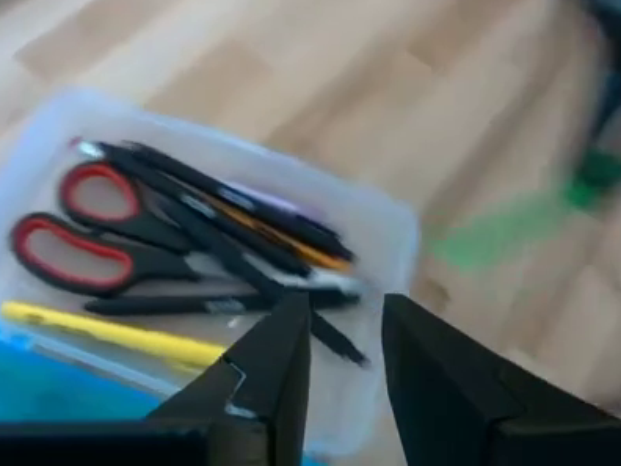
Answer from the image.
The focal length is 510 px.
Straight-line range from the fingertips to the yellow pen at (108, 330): 0.180 m.
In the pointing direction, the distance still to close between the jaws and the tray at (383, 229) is 0.192 m.
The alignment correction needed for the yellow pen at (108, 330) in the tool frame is 0.106 m to the left and 0.079 m down.
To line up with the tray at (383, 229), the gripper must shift right.
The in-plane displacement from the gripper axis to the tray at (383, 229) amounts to 0.039 m to the right and 0.051 m down.
